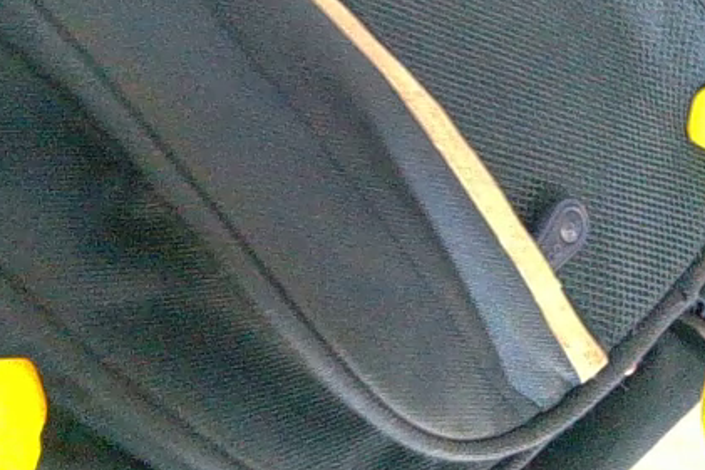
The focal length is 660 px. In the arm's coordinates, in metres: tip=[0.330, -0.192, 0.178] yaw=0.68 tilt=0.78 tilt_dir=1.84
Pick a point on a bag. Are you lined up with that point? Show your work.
Bag: at (260, 81)
Going straight down, the gripper lands at: (281, 369)
Gap right in the image ≈ -0.010 m
Gap up in the image ≈ 0.058 m
Image right, in the arm's axes = (cos(yaw), sin(yaw)) = (cos(0.68), sin(0.68)) = (0.778, 0.629)
Image up, in the arm's axes = (-sin(yaw), cos(yaw)) = (-0.629, 0.778)
Move = gap right × image right + gap up × image up = -0.010 × (0.778, 0.629) + 0.058 × (-0.629, 0.778) = (-0.044, 0.039) m
New position = tip + move = (0.330, -0.192) + (-0.044, 0.039) = (0.286, -0.153) m
Distance to move = √((-0.044)² + 0.039²) = 0.059 m
Lined up (within 0.02 m)? 0.059 ≥ 0.02, so no
